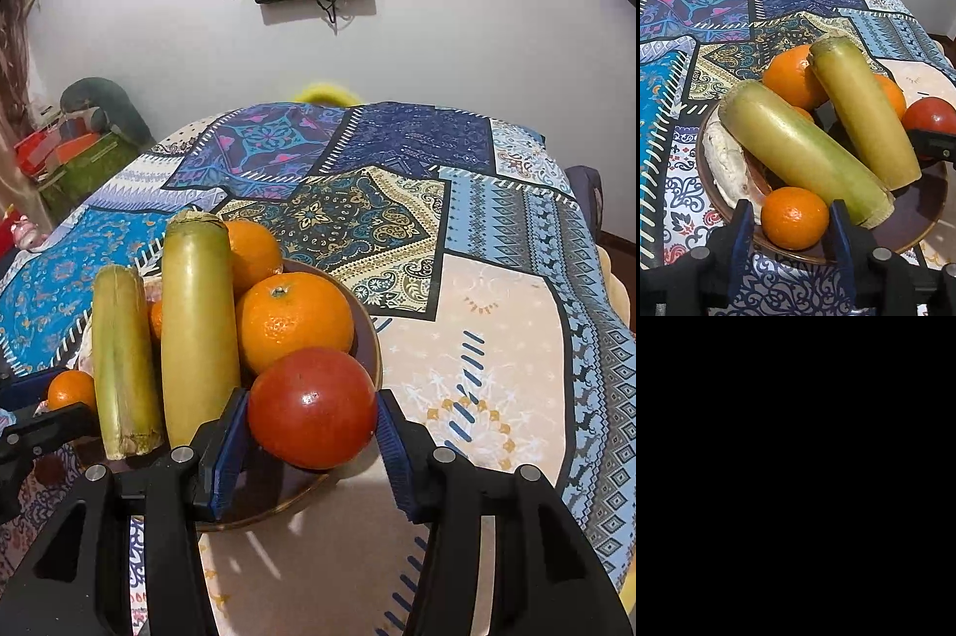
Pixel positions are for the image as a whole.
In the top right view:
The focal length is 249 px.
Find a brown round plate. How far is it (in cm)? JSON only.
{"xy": [917, 219], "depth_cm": 14.2}
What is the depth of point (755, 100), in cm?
13.5
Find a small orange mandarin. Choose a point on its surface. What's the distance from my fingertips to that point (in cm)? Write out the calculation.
Where the fingertips would meet: at (792, 208), depth ≈ 13.1 cm
Small orange mandarin: at (794, 217), depth ≈ 11.0 cm
Ahead = object depth − fingertip depth = 11.0 − 13.1 = -2.1 cm
Right of the fingertips ≈ 0.1 cm
Down from the fingertips ≈ -0.1 cm
Distance = √(ahead² + right² + down²) = √((-2.1)² + 0.1² + (-0.1)²) = 2.1 cm
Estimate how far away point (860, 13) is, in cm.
38.3
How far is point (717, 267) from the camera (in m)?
0.07
